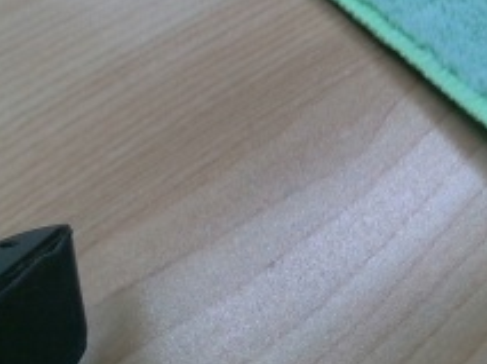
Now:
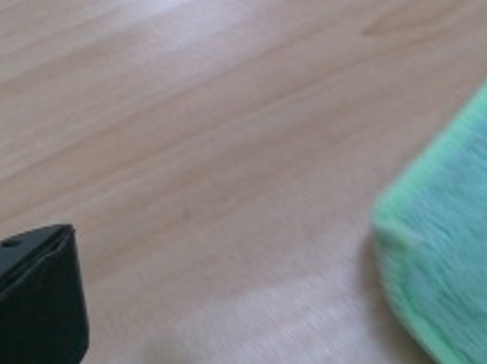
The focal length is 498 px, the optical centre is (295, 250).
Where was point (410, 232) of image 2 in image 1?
out of view
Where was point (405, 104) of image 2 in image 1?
out of view
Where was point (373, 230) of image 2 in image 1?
out of view
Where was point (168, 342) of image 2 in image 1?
out of view
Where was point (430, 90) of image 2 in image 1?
out of view
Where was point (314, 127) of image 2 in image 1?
out of view
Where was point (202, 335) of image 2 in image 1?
out of view
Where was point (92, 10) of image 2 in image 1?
out of view
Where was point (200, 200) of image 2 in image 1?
out of view
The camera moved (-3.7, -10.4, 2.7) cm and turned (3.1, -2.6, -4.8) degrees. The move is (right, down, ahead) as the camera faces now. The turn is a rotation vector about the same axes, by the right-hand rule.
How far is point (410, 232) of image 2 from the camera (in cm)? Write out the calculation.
Same point in image 1: out of view, so can't triangulate
Depth by eye ~ 13.4 cm
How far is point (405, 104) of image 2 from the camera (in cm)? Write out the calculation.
Same point in image 1: out of view, so can't triangulate
Depth by eye ~ 15.1 cm
